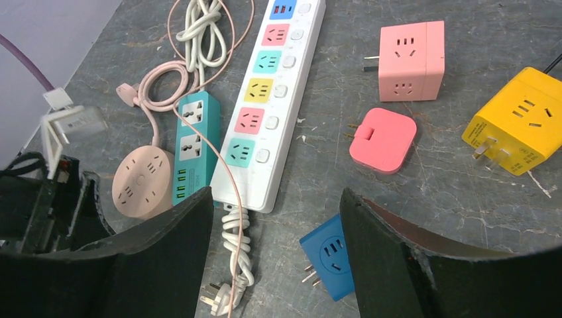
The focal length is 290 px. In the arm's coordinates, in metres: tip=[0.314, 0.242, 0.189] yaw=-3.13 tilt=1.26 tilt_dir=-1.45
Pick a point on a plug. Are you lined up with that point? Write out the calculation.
Plug: pixel (323, 243)
Where the gripper would land if lowered vertically: (322, 222)
Error right in the picture: about 0.000 m
Error up in the picture: about -0.018 m
Picture right, in the arm's axes = (cos(yaw), sin(yaw)) = (cos(-3.13), sin(-3.13)) = (-1.000, -0.012)
Picture up, in the arm's axes = (-sin(yaw), cos(yaw)) = (0.012, -1.000)
Move = error right * picture right + error up * picture up = 0.000 * (-1.000, -0.012) + (-0.018) * (0.012, -1.000) = (0.000, 0.018) m
Target = tip + move = (0.314, 0.242) + (0.000, 0.018) = (0.314, 0.260) m
Distance to move = sqrt(0.000^2 + 0.018^2) = 0.018 m
Lined up (within 0.02 m)? 0.018 < 0.02, so yes
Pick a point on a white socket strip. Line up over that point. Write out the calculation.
White socket strip: pixel (254, 150)
Where the gripper would land if lowered vertically: (322, 222)
Error right in the picture: about -0.081 m
Error up in the picture: about 0.091 m
Picture right, in the arm's axes = (cos(yaw), sin(yaw)) = (cos(-3.13), sin(-3.13)) = (-1.000, -0.012)
Picture up, in the arm's axes = (-sin(yaw), cos(yaw)) = (0.012, -1.000)
Move = error right * picture right + error up * picture up = -0.081 * (-1.000, -0.012) + 0.091 * (0.012, -1.000) = (0.082, -0.090) m
Target = tip + move = (0.314, 0.242) + (0.082, -0.090) = (0.396, 0.152) m
Distance to move = sqrt(0.082^2 + (-0.090)^2) = 0.122 m
Lined up before moving (within 0.02 m)? 0.122 >= 0.02, so no
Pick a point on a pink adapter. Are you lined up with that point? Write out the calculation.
Pink adapter: pixel (383, 138)
Where the gripper would land if lowered vertically: (322, 222)
Error right in the picture: about 0.062 m
Error up in the picture: about 0.089 m
Picture right, in the arm's axes = (cos(yaw), sin(yaw)) = (cos(-3.13), sin(-3.13)) = (-1.000, -0.012)
Picture up, in the arm's axes = (-sin(yaw), cos(yaw)) = (0.012, -1.000)
Move = error right * picture right + error up * picture up = 0.062 * (-1.000, -0.012) + 0.089 * (0.012, -1.000) = (-0.061, -0.090) m
Target = tip + move = (0.314, 0.242) + (-0.061, -0.090) = (0.253, 0.152) m
Distance to move = sqrt((-0.061)^2 + (-0.090)^2) = 0.109 m
Lined up (within 0.02 m)? 0.109 >= 0.02, so no
